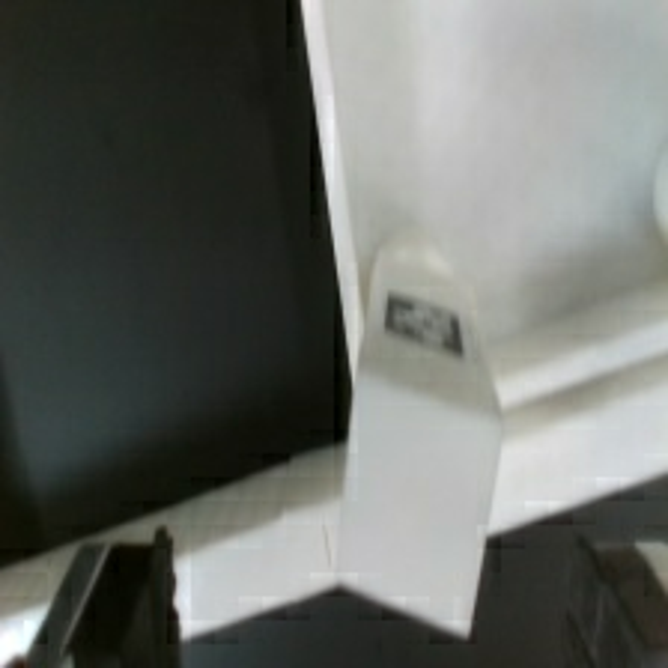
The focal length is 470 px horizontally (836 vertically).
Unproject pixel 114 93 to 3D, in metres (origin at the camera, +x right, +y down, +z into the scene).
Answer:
(-0.090, -0.053, 0.190)

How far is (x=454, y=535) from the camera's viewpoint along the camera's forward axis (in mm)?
103

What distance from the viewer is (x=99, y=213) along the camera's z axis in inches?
7.77

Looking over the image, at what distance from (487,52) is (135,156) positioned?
142 millimetres

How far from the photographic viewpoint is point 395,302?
134 mm

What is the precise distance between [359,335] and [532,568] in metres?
0.111

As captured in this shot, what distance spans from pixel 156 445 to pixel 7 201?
84 mm

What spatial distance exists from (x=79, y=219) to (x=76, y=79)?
3.2 cm

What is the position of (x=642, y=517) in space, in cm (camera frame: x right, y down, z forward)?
(13.7, 4.8, 21.3)

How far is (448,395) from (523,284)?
0.362ft

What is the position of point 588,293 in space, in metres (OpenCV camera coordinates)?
(0.104, -0.008, 0.197)

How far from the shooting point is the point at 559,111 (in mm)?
186

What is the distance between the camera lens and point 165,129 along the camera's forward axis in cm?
19.1

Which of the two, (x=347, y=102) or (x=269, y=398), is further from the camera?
(x=269, y=398)

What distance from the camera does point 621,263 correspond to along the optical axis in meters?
0.195

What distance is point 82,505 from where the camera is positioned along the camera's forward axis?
217mm

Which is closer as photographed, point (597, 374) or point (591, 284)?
point (597, 374)

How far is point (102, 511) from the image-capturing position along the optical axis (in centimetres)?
21.7

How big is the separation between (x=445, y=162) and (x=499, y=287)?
0.124 feet

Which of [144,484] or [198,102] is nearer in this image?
[198,102]

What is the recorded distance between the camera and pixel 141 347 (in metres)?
0.205
